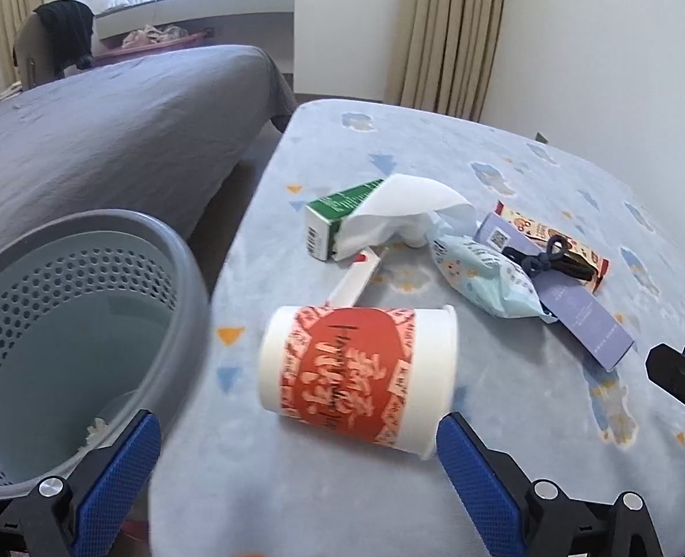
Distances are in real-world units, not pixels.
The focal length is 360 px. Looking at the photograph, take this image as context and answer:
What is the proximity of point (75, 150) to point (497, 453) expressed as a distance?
1.800ft

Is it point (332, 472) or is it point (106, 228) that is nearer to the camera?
point (332, 472)

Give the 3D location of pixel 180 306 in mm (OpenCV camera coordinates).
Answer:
(-94, 15, 190)

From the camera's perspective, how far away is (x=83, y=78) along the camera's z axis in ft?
2.64

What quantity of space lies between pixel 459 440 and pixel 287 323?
8.8 cm

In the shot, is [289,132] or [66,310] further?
[289,132]

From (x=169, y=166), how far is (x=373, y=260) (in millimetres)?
479

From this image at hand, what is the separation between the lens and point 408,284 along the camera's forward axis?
0.836 feet

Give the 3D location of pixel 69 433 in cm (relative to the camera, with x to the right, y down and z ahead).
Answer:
(-32.4, 17.9, 29.9)

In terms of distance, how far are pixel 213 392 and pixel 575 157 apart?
0.77m

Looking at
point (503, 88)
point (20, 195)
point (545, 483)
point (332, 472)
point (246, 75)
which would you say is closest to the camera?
point (545, 483)

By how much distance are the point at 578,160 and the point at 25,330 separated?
3.043 ft

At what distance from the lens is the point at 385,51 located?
1.65m

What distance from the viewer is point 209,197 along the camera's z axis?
72.4 centimetres

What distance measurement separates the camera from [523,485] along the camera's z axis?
0.07 m

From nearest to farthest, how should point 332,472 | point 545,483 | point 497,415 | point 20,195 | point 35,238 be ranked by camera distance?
point 545,483 < point 332,472 < point 497,415 < point 35,238 < point 20,195

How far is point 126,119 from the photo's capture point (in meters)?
0.45

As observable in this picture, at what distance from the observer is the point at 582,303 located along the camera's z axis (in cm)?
21.2

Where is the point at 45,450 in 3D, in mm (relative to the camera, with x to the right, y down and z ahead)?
(-325, 183, 251)

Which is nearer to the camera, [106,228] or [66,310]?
[106,228]

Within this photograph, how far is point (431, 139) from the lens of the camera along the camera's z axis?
0.48m

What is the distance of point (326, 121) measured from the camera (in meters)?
0.48

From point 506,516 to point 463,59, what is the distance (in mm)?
1969
